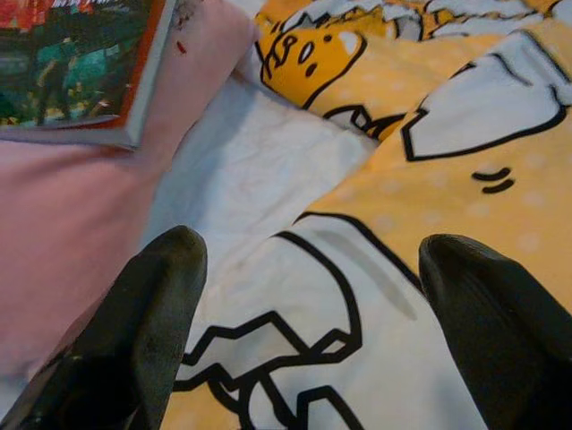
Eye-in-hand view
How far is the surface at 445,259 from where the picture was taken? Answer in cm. 9.0 centimeters, roughly.
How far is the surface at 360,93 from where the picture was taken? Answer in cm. 30.2 centimeters, roughly.
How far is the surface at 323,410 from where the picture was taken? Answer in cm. 16.8 centimeters, roughly.
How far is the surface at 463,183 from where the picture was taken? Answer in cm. 21.1 centimeters, roughly.
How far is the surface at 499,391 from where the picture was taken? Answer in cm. 7.1 centimeters, roughly.
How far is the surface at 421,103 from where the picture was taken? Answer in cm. 25.6 centimeters, roughly.
